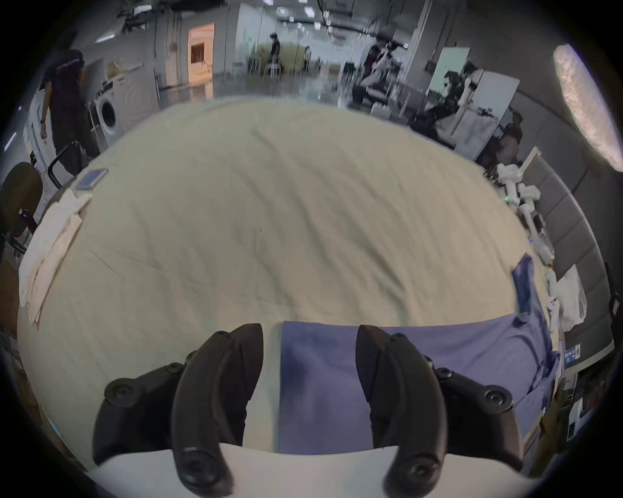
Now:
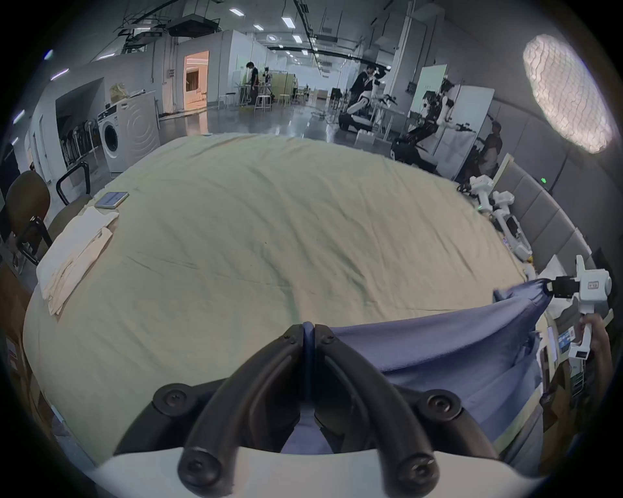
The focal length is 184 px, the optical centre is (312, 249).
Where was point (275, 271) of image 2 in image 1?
[273, 275]
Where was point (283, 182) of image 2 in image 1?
[290, 146]
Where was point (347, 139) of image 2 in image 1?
[361, 110]
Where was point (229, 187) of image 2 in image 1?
[219, 152]
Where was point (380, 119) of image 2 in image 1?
[396, 94]
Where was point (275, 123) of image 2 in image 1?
[285, 92]
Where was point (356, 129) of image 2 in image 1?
[371, 102]
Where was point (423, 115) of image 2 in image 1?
[444, 94]
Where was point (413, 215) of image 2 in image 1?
[449, 200]
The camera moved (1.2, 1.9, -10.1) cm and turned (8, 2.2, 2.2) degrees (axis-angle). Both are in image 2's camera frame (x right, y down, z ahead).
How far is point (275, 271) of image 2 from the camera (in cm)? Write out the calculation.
In image 1: (273, 275)
Lens distortion: small
Without the rotation = (273, 275) rotated by (-8, -2.2, -2.2) degrees = (266, 304)
Parallax in y = 304 - 271 = 33 px
Pixels from centre = 304 - 249 = 55 px
Depth = (focal length · move down - pixels from centre · move ahead) / parallax = (184 · 1.9 - 55 · (-10.1)) / 33 = (349.6 - (-555.5)) / 33 = 905.1 / 33 = 27.4 cm
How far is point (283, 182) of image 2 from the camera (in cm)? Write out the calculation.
In image 1: (290, 146)
Lens distortion: too large to triangulate
Estimated depth ≈ 44.2 cm
